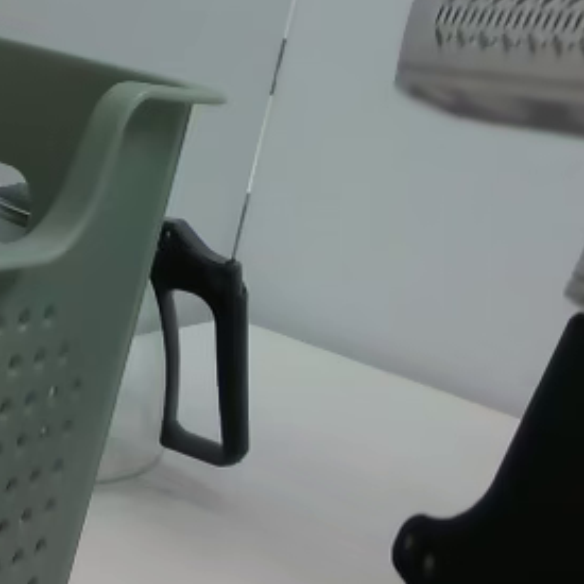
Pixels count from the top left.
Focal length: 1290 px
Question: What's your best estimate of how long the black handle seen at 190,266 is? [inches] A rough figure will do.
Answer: approximately 4 inches

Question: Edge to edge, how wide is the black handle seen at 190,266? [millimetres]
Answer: approximately 39 millimetres

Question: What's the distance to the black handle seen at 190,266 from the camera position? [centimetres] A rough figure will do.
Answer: approximately 57 centimetres

